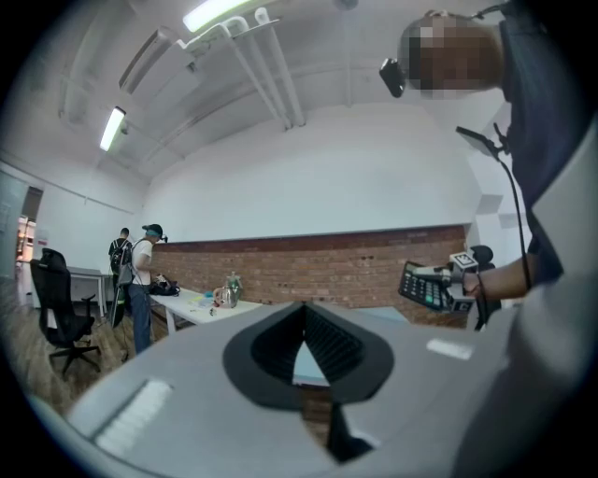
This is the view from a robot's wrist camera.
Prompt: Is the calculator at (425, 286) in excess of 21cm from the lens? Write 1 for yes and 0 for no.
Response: 1

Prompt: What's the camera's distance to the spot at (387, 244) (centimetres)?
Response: About 111.6cm.

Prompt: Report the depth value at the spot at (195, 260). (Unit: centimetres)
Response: About 164.0cm.

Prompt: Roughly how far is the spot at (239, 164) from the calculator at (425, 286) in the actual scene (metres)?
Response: About 1.919m.

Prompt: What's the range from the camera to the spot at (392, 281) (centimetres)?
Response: About 104.1cm.

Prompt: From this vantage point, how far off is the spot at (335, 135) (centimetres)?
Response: About 130.2cm.

